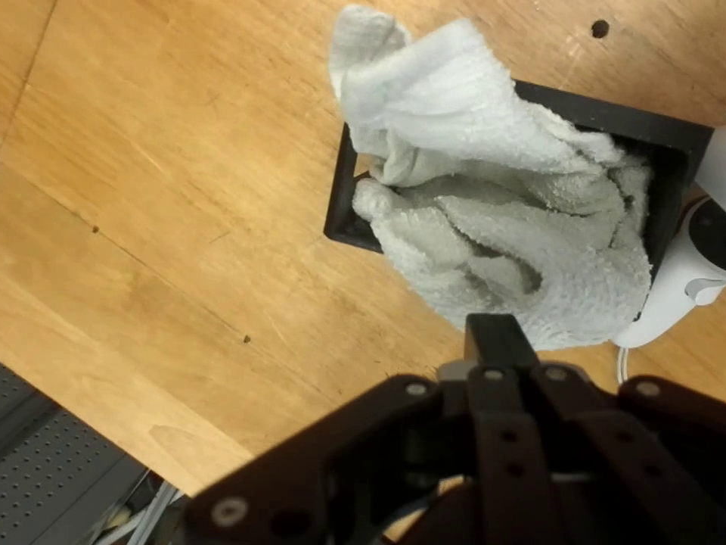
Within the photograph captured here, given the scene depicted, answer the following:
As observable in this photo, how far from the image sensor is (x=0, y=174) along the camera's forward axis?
0.41 metres

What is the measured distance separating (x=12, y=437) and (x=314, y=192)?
921 mm

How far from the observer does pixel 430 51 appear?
0.501ft

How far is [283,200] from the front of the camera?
375 millimetres

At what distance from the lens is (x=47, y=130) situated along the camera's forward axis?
398 millimetres

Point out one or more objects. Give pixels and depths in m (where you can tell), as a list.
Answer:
- white towel (572, 266)
- black basket (610, 118): 0.199 m

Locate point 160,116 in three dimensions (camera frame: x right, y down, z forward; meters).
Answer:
(-0.134, -0.103, 0.378)

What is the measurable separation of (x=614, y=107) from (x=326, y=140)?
0.652 ft

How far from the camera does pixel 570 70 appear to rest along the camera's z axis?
0.32 m

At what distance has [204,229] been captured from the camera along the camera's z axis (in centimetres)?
39.4

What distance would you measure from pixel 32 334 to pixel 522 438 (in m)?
0.45

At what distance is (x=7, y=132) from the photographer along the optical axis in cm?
40.5

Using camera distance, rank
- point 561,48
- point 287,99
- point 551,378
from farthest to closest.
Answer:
point 287,99 → point 561,48 → point 551,378

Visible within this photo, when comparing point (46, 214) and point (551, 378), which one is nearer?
point (551, 378)

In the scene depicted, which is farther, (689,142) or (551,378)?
(689,142)

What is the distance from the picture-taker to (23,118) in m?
0.40

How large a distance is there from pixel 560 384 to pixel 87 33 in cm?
38.2

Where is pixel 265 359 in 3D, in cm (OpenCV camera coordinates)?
(-7.1, 6.4, 41.1)
